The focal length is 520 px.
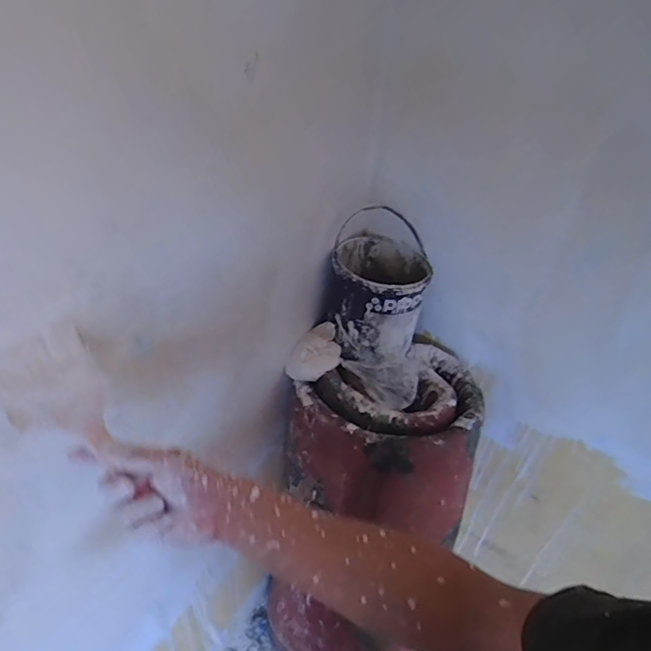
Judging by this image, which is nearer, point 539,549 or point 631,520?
point 631,520

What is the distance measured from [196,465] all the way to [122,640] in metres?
0.61

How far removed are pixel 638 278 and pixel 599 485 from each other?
52.2 centimetres

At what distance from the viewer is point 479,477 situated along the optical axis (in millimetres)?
1258

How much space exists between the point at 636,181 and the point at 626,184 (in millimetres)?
17

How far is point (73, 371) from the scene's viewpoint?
0.50 meters

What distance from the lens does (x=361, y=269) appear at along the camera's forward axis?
1.07 metres

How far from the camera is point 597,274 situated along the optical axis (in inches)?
30.42

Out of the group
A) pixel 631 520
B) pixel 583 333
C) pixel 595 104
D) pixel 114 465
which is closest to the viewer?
pixel 595 104

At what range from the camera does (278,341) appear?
97.1 centimetres

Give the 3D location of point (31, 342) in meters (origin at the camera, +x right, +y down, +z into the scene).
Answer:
(-0.273, 0.016, 0.485)

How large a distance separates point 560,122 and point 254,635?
1.38 m

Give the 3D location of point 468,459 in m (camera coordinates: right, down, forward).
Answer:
(0.254, 0.239, 0.930)

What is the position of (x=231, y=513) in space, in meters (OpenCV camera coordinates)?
(-0.083, 0.167, 0.463)

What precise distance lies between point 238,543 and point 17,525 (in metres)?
0.27

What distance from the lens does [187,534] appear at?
1.508 ft

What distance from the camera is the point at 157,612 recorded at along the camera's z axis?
921 mm

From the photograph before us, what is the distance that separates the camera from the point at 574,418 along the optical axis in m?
1.04

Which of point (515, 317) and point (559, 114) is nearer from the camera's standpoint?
point (559, 114)

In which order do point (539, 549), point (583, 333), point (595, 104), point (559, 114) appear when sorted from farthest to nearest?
1. point (539, 549)
2. point (583, 333)
3. point (559, 114)
4. point (595, 104)

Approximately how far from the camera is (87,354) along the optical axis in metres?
0.52

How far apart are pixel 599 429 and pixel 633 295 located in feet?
1.15
